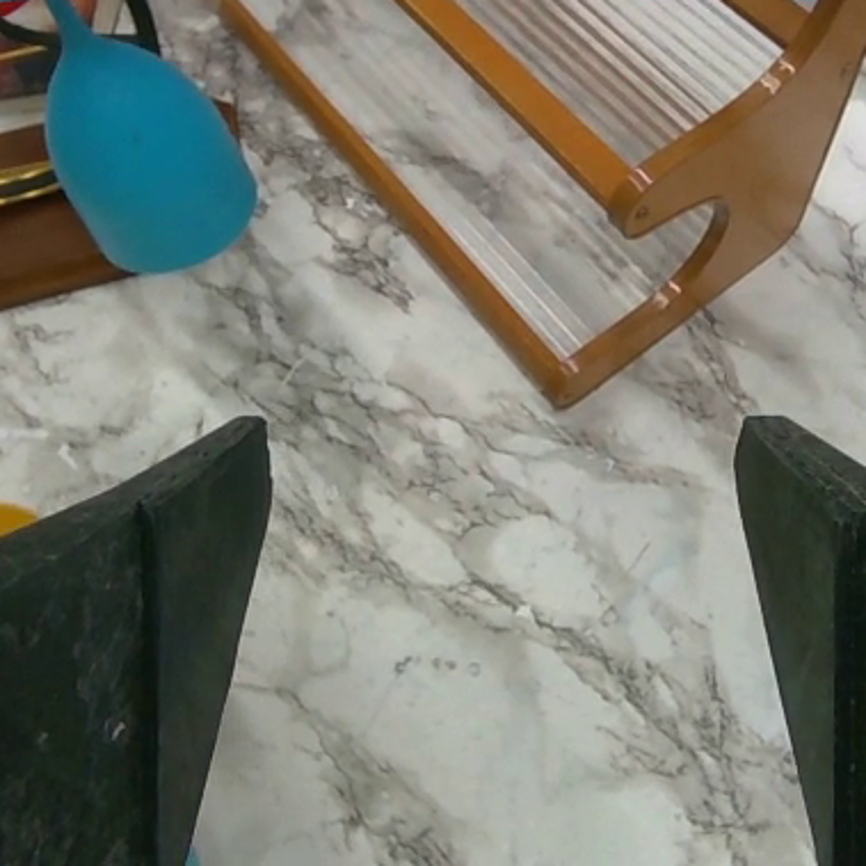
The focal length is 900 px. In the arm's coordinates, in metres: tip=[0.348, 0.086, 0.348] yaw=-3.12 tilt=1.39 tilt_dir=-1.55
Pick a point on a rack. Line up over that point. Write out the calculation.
Rack: at (611, 209)
Going straight down, the gripper lands at: (541, 690)
Offset right in the image ≈ 0.035 m
Offset up in the image ≈ 0.172 m
Image right, in the arm's axes = (cos(yaw), sin(yaw)) = (cos(-3.12), sin(-3.12)) = (-1.000, -0.022)
Image up, in the arm's axes = (-sin(yaw), cos(yaw)) = (0.022, -1.000)
Move = offset right · image right + offset up · image up = 0.035 · (-1.000, -0.022) + 0.172 · (0.022, -1.000) = (-0.031, -0.173) m
Target = tip + move = (0.348, 0.086) + (-0.031, -0.173) = (0.317, -0.087) m
Distance to move = √((-0.031)² + (-0.173)²) = 0.176 m
Lined up before the move (within 0.02 m)? 0.176 ≥ 0.02, so no
